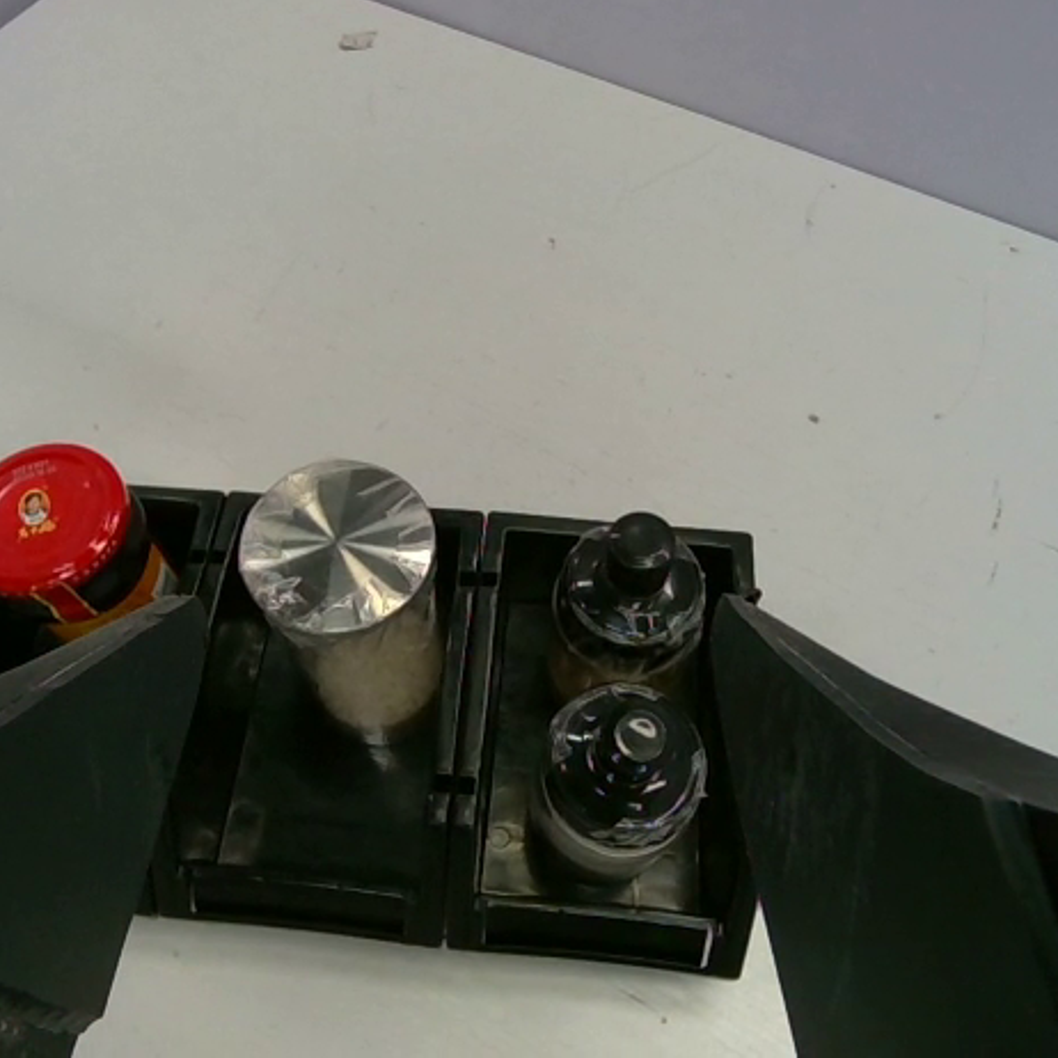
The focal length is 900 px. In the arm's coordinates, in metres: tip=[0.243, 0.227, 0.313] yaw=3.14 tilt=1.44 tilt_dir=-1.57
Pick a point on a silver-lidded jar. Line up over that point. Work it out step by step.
Silver-lidded jar: pixel (337, 548)
Where the gripper would land: (497, 887)
Gap right in the picture ≈ -0.052 m
Gap up in the picture ≈ 0.093 m
Picture right, in the arm's axes = (cos(yaw), sin(yaw)) = (cos(3.14), sin(3.14)) = (-1.000, 0.002)
Picture up, in the arm's axes = (-sin(yaw), cos(yaw)) = (-0.002, -1.000)
Move = gap right × picture right + gap up × picture up = -0.052 × (-1.000, 0.002) + 0.093 × (-0.002, -1.000) = (0.052, -0.093) m
Target = tip + move = (0.243, 0.227) + (0.052, -0.093) = (0.295, 0.134) m
Length of the move = √(0.052² + (-0.093)²) = 0.107 m
Lined up before moving (within 0.02 m)? 0.107 ≥ 0.02, so no
